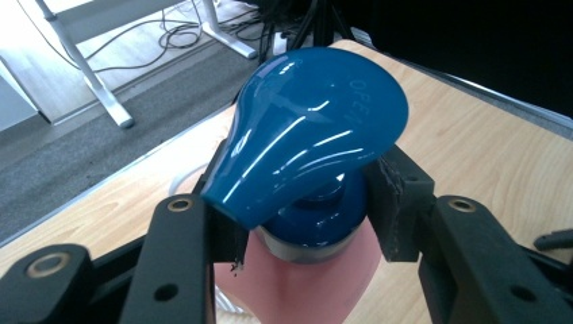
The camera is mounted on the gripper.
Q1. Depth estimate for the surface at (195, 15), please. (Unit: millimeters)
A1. 2029 millimeters

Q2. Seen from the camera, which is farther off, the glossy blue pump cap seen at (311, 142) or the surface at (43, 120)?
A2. the surface at (43, 120)

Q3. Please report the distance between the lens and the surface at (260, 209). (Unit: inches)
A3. 2.9 inches

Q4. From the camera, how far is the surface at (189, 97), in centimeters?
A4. 149.7 centimeters

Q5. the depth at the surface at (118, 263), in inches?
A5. 2.8 inches

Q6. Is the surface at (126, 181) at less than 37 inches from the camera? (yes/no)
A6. yes

